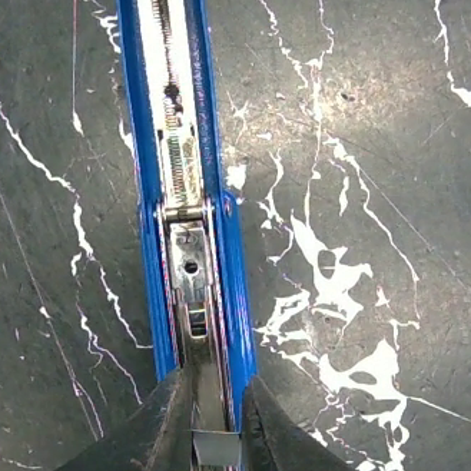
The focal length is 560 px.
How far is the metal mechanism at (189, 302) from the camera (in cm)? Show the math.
Actual size: about 1.6 cm
Edge pixels: (168, 305), (221, 298)
Size in the image = sqrt((221 - 168)^2 + (305 - 298)^2) = 53 px
Depth = focal length * actual size / size in the image = 560 * 1.6 / 53 = 16.9 cm
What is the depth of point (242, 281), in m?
0.182
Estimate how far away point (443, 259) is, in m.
0.189
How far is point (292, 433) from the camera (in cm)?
10.0
